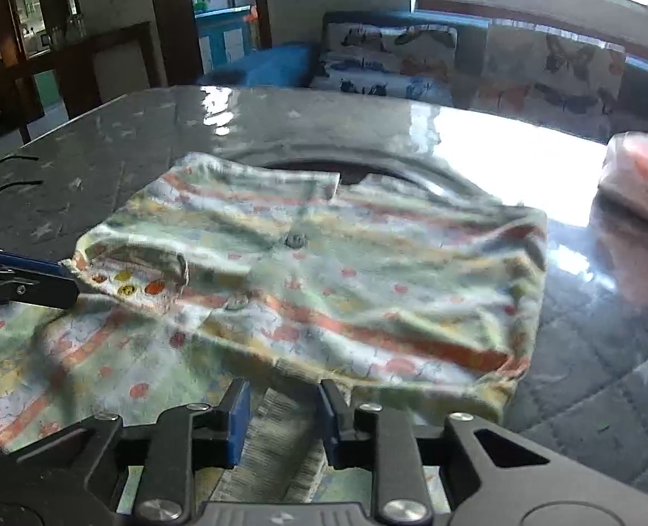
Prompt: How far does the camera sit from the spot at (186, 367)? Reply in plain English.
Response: The camera is separated from the spot at (186, 367) by 7.1 inches.

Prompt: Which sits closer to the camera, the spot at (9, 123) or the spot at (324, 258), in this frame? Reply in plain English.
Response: Between the spot at (9, 123) and the spot at (324, 258), the lens is nearest to the spot at (324, 258).

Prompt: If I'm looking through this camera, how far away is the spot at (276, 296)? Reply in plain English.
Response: The distance from the camera to the spot at (276, 296) is 9.5 inches.

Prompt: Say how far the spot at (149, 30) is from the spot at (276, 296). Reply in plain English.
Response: The spot at (276, 296) lies at a distance from the spot at (149, 30) of about 112.3 inches.

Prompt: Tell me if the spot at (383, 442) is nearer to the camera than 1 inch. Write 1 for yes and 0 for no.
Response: 0

